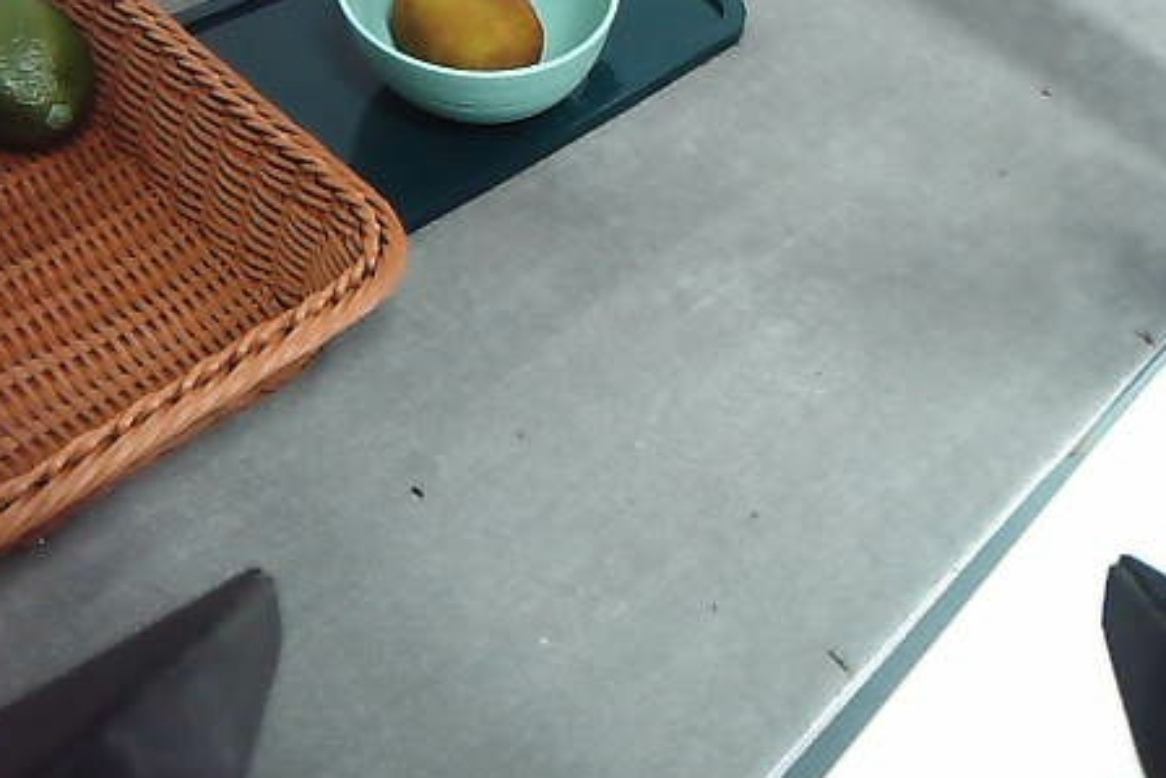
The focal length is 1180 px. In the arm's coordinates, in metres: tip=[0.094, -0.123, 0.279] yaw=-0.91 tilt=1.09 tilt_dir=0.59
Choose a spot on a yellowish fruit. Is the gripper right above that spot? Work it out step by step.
Yellowish fruit: at (464, 14)
Going straight down, the gripper lands: below the picture
Error right in the picture ≈ -0.075 m
Error up in the picture ≈ 0.375 m
Picture right, in the arm's axes = (cos(yaw), sin(yaw)) = (cos(-0.91), sin(-0.91)) = (0.614, -0.790)
Picture up, in the arm's axes = (-sin(yaw), cos(yaw)) = (0.790, 0.614)
Move = error right × picture right + error up × picture up = -0.075 × (0.614, -0.790) + 0.375 × (0.790, 0.614) = (0.250, 0.289) m
New position = tip + move = (0.094, -0.123) + (0.250, 0.289) = (0.344, 0.166) m
Length of the move = √(0.250² + 0.289²) = 0.382 m
Lined up (within 0.02 m)? 0.382 ≥ 0.02, so no
